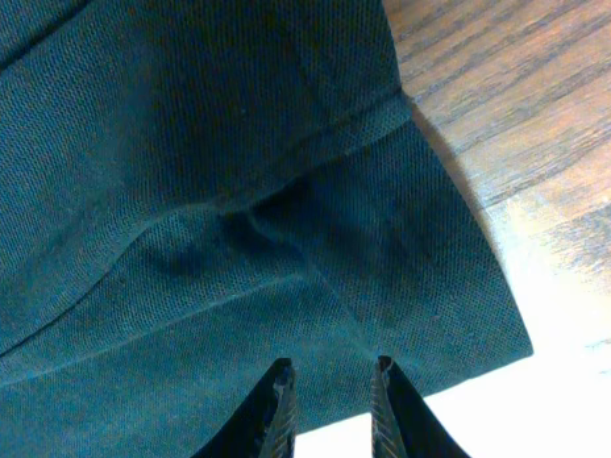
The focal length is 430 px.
State the up/down offset of the dark cloth at pixel <196, 221> from the gripper's pointing line in the gripper's own frame. Reply in plain English.
Shift 2.8 centimetres up to line up.
Left or right: which way must the jaws travel to line up with the dark cloth at pixel <196, 221>? Reply in plain English.
Going by the photo, left.
how far do I still have to push forward to be even with the dark cloth at pixel <196, 221>
Reply in plain English.
3.2 centimetres forward.
